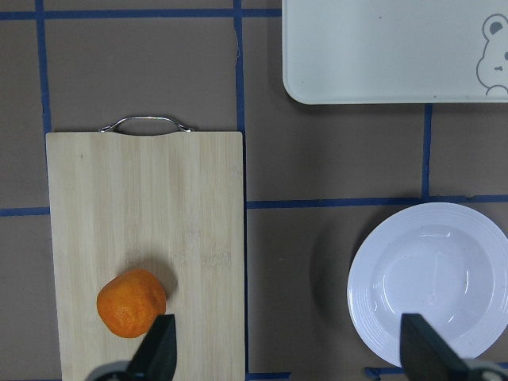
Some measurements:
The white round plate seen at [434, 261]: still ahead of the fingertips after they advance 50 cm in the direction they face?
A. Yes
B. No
B. No

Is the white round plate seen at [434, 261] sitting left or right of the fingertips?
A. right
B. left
A. right

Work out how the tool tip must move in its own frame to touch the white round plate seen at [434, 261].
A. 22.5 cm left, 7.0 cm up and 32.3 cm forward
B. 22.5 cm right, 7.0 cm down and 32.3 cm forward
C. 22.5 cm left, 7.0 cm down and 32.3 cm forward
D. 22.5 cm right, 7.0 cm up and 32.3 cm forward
B. 22.5 cm right, 7.0 cm down and 32.3 cm forward

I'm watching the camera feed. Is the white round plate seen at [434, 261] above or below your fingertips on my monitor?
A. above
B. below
A. above

